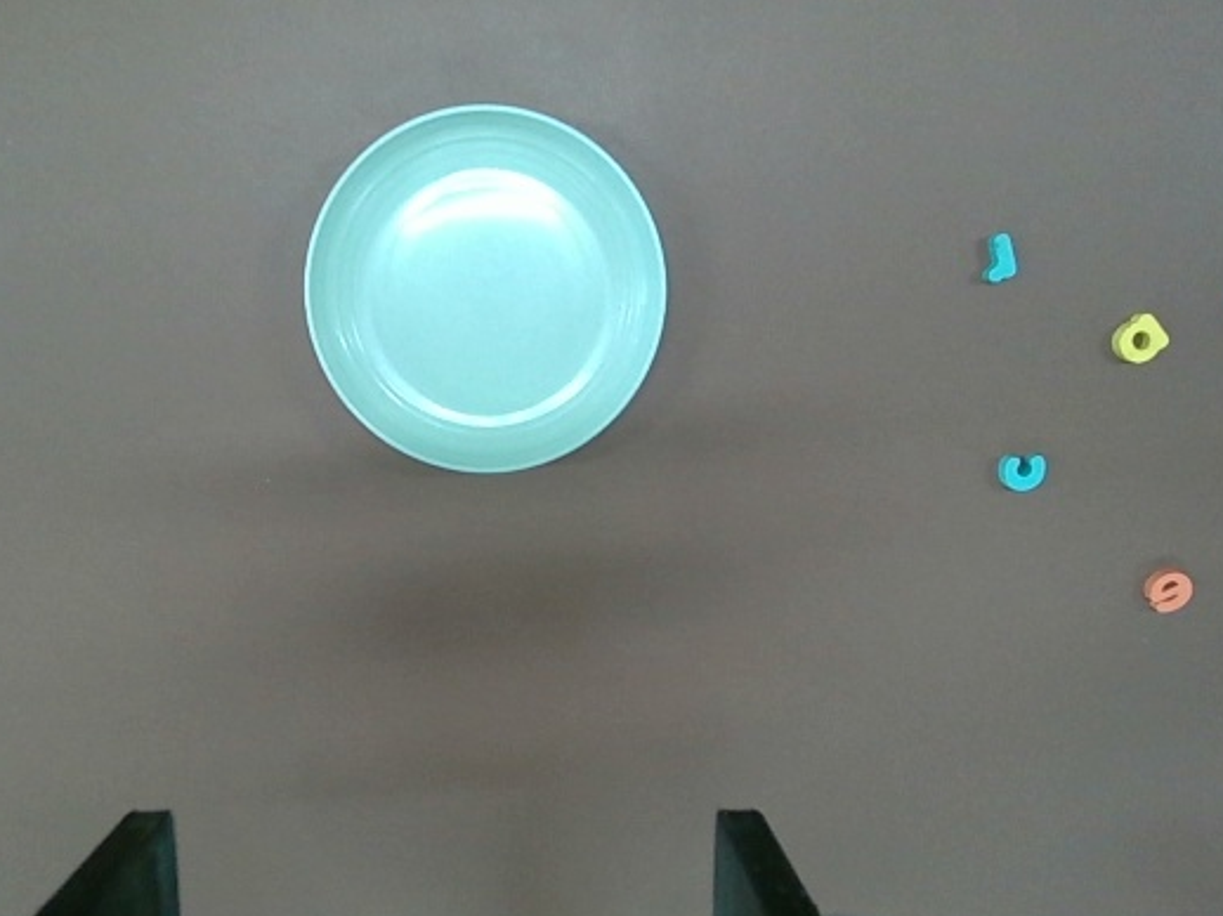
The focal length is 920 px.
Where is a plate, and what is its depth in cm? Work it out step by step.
Location: (485, 267)
Endpoints: (485, 107), (485, 470)
Apparent size = 470 - 107 = 363 px
Real size: about 19.6 cm
Depth = focal length * real size / apparent size = 920 * 19.6 / 363 = 49.7 cm
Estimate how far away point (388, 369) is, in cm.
52.3
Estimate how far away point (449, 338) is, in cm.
52.2
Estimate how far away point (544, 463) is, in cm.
54.6
